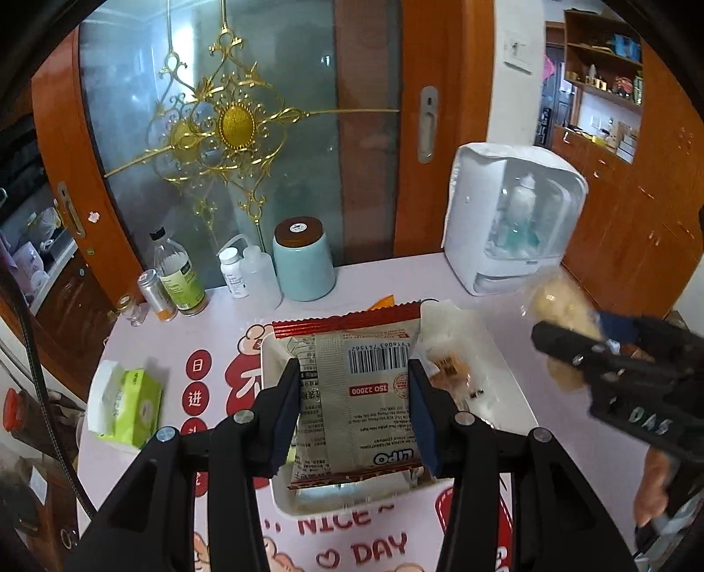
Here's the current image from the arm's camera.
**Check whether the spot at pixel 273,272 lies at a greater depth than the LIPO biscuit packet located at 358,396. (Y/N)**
Y.

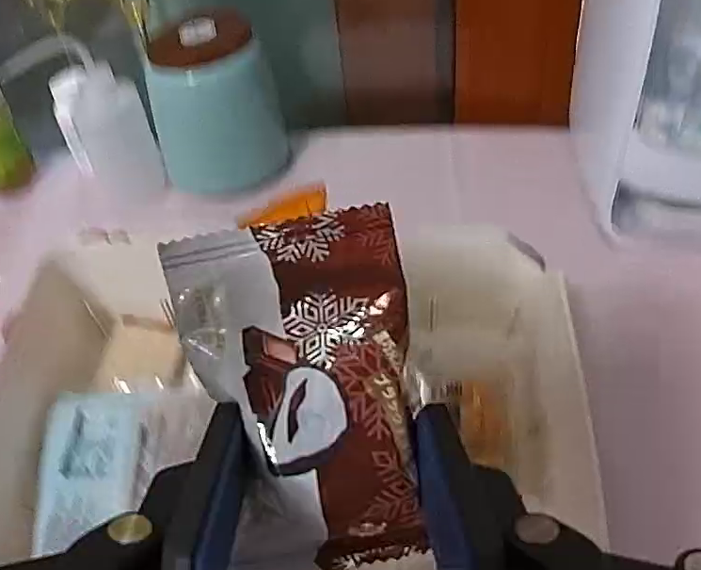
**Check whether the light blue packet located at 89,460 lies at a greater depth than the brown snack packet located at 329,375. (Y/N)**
Y.

